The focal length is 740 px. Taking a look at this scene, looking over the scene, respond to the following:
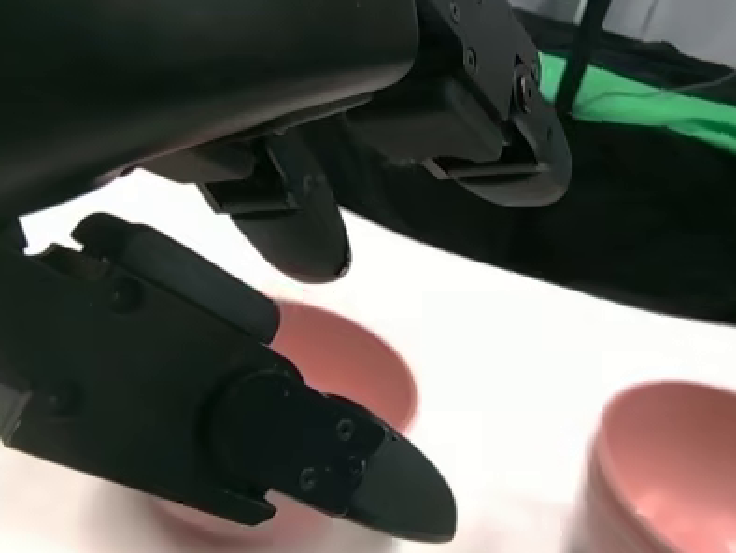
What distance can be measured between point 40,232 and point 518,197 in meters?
0.371

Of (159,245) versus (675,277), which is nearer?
(159,245)

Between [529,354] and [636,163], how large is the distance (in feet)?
1.463

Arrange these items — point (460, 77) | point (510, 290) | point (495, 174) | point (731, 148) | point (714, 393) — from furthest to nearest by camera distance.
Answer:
point (731, 148), point (510, 290), point (714, 393), point (495, 174), point (460, 77)

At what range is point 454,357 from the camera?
460 millimetres

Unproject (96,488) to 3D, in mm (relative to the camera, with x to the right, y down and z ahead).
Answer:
(-110, 86, 312)

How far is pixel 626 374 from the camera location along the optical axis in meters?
0.494

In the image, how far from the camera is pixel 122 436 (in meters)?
0.096

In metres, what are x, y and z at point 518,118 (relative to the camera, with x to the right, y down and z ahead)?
(0.029, -0.030, 0.139)

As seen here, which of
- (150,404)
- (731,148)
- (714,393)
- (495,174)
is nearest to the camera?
(150,404)

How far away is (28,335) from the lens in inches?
3.44

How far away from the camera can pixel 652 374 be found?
503 millimetres

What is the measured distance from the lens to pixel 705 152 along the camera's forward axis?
32.30 inches

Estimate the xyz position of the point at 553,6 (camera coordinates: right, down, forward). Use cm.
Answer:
(40.0, -58.2, 155.1)

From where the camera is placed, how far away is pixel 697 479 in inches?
13.03

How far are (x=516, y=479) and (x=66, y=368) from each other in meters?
0.316

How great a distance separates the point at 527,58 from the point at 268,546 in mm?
231

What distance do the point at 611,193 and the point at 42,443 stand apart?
0.834 m

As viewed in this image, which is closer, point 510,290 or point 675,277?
point 510,290

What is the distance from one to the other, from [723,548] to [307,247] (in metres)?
0.261

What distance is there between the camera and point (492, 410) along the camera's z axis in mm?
422

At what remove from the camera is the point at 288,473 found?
111 mm

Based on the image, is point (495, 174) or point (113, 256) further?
point (495, 174)
